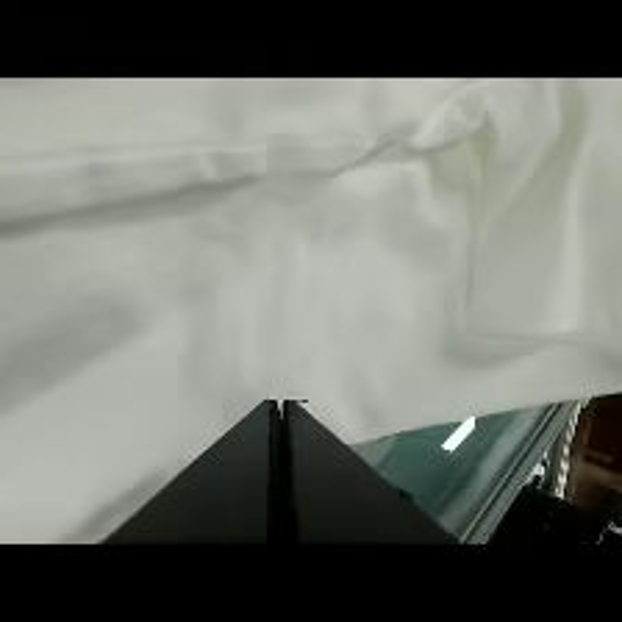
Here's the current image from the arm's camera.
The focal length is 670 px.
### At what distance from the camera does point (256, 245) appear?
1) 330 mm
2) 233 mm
2)

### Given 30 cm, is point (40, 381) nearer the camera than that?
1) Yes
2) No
1)

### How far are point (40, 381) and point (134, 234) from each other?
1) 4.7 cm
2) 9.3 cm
1)

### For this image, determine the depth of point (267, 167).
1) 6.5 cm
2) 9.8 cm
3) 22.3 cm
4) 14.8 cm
3)

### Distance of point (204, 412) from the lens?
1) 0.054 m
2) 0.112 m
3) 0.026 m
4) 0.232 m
4)

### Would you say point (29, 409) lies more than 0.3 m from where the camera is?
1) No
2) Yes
1)

